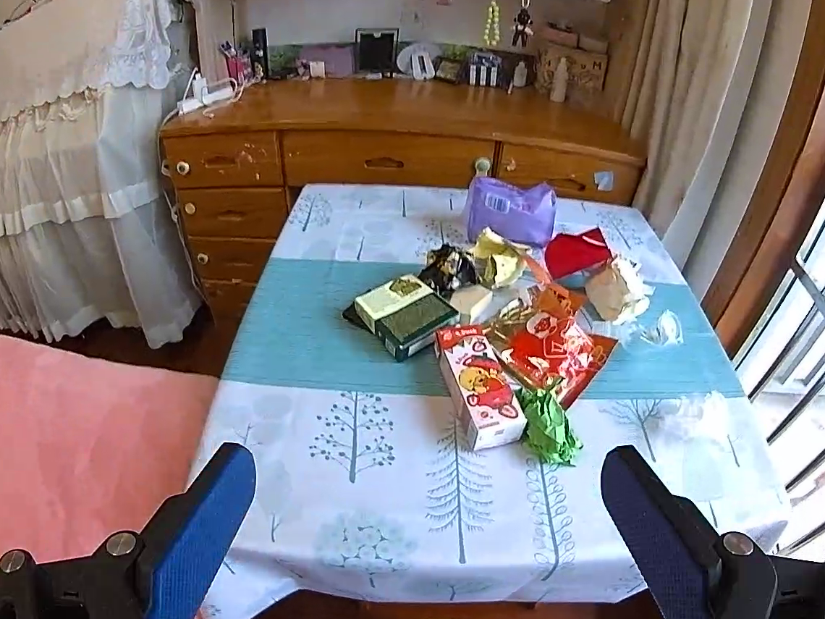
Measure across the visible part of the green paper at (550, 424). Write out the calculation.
True size ~ 5.6 cm
Edges: (524, 439), (567, 415)
Size in pixels = sqrt((567 - 524)**2 + (439 - 415)**2) = 49 px
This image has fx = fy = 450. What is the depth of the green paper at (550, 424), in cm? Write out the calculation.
Distance = focal length * true size / size in pixels = 450 * 5.6 / 49 = 51.4 cm
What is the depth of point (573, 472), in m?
0.47
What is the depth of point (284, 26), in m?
1.36
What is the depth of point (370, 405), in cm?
53.0
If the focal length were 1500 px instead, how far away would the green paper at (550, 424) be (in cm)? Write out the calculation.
Distance = focal length * true size / size in pixels = 1500 * 5.6 / 49 = 171.4 cm
